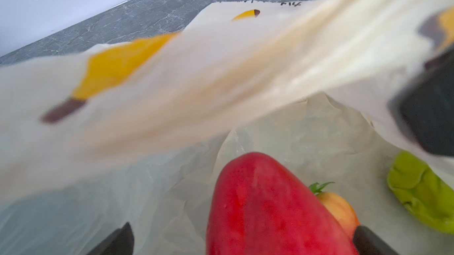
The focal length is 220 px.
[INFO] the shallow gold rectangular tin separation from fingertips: not in view
[INFO] yellow-green fruit pixel: <430, 200>
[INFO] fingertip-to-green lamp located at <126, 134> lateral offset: not in view
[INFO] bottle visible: false
